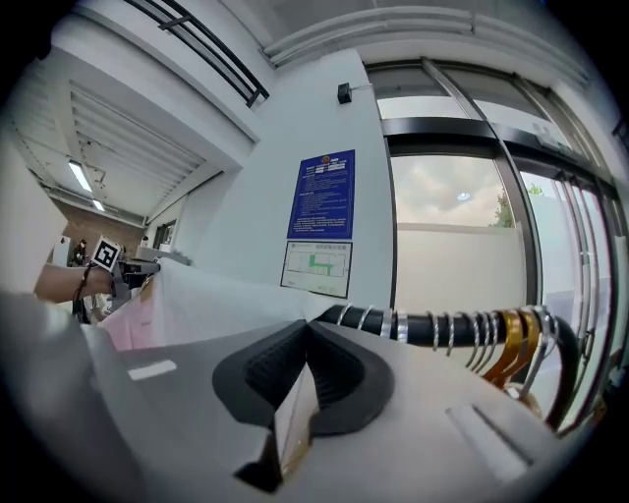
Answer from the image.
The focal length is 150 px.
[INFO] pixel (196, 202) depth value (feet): 5
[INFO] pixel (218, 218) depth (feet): 3
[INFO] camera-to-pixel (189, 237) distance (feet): 4
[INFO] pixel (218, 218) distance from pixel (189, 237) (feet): 2
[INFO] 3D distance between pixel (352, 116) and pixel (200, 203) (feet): 5
